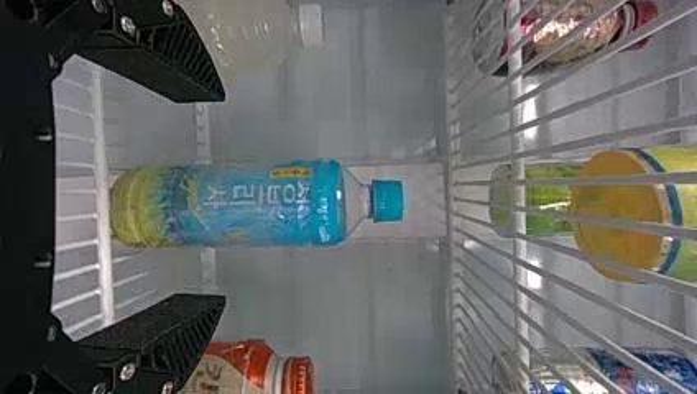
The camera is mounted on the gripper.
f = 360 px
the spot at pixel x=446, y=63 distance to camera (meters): 0.404
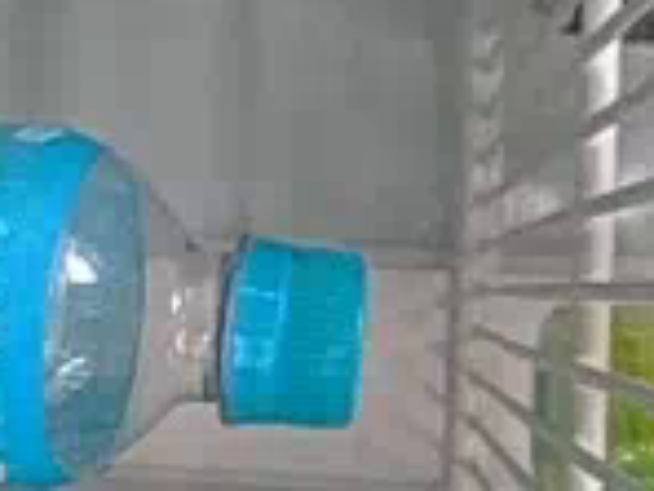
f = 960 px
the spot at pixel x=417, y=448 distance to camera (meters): 0.380
